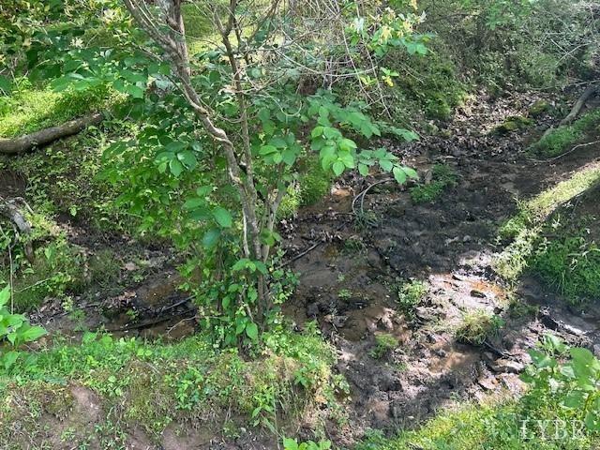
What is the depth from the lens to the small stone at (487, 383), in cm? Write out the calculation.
Edge pixels: (479, 378), (493, 390)
Physical span across the view ≈ 16.7 cm
Span in the image = √((493 − 479)² + (390 − 378)²) = 18 px
Focal length ≈ 490 px
Depth = focal length × physical span / span in the image = 490 × 16.7 / 18 = 454.6 cm
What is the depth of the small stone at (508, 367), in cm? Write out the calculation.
Edge pixels: (488, 366), (524, 366)
Physical span across the view ≈ 32.0 cm
Span in the image = 524 − 488 = 36 px
Depth = focal length × physical span / span in the image = 490 × 32.0 / 36 = 435.6 cm
